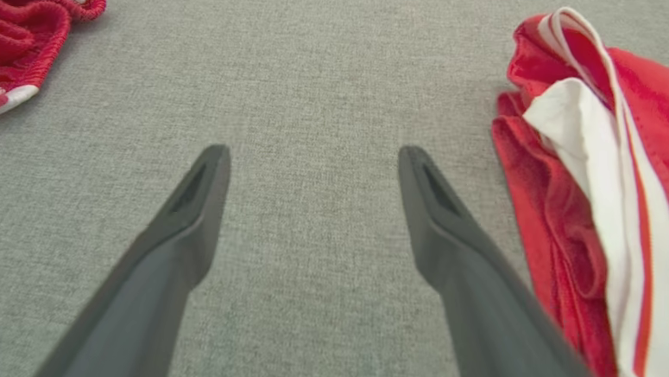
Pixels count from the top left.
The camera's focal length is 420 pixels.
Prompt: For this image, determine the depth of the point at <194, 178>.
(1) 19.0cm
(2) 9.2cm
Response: (2)

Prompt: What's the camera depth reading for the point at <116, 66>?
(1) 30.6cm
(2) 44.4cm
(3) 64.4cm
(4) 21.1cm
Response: (4)

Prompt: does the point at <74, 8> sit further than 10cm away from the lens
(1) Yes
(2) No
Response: (1)

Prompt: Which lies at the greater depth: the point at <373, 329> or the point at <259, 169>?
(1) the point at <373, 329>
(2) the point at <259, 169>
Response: (2)

